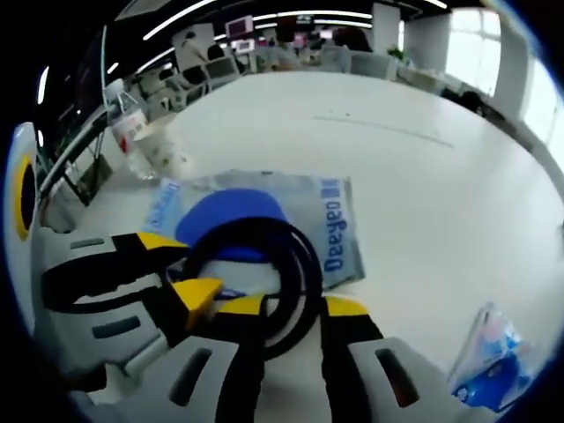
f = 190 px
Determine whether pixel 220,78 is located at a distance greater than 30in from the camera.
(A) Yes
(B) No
A
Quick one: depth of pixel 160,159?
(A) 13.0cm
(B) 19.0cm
B
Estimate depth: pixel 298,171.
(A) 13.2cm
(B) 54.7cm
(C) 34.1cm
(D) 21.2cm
D
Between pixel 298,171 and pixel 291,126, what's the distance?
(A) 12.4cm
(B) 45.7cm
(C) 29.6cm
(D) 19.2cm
A
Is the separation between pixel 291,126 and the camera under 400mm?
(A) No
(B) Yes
B
